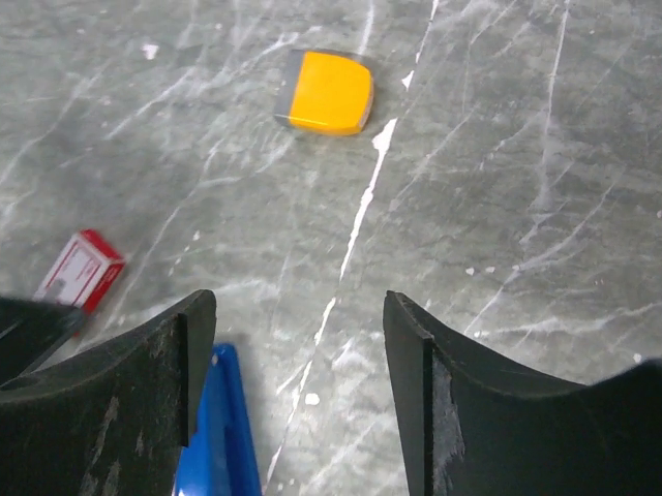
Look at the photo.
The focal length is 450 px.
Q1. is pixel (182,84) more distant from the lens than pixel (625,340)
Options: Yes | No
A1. Yes

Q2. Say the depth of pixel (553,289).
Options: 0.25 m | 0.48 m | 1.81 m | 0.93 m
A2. 0.25 m

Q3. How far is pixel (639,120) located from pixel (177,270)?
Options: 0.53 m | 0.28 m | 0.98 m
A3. 0.28 m

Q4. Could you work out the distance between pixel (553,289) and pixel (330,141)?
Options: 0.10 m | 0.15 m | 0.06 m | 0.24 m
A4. 0.15 m

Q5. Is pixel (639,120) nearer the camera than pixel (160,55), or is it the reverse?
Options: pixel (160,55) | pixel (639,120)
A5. pixel (639,120)

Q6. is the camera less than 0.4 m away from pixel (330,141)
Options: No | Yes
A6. Yes

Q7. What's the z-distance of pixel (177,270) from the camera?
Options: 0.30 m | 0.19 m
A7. 0.30 m

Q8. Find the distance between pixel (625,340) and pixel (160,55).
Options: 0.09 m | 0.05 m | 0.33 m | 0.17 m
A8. 0.33 m

